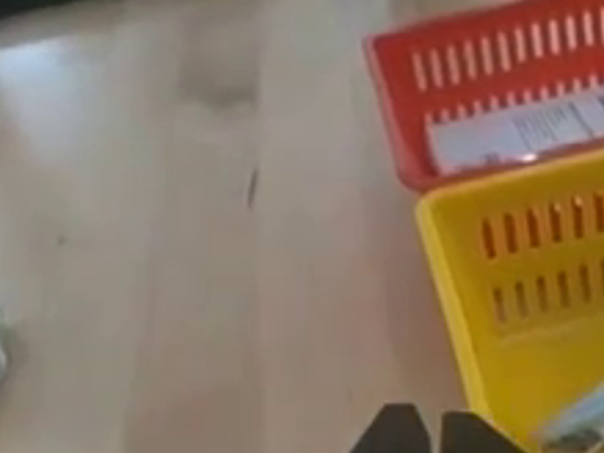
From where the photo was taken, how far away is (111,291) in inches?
14.63

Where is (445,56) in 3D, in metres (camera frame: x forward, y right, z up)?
(0.369, 0.059, 0.068)

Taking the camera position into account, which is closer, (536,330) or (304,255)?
(536,330)

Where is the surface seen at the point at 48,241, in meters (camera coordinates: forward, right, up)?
(0.413, -0.112, -0.008)

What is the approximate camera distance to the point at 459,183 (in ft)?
0.892

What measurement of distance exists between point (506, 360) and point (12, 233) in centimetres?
24.8

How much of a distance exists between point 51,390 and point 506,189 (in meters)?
0.179

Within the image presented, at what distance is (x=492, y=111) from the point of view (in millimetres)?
376

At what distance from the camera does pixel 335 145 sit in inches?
16.52

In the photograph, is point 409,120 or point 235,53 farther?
point 235,53

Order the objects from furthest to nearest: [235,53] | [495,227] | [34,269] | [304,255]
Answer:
[235,53]
[34,269]
[304,255]
[495,227]

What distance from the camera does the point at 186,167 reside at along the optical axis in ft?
1.440

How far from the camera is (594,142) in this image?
26.9 centimetres

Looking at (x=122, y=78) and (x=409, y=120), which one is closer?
(x=409, y=120)

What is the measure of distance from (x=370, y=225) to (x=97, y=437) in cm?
13.4

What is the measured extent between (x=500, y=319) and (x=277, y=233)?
11.8cm

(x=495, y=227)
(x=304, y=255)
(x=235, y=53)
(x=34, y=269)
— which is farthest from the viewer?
(x=235, y=53)

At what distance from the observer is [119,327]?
352 mm

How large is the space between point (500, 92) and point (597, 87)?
0.041 meters

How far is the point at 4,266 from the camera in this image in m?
0.407

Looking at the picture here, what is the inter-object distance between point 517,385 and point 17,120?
0.353m

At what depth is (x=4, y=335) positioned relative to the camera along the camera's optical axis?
1.185ft

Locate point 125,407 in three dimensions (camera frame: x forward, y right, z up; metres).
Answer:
(0.314, -0.061, -0.063)
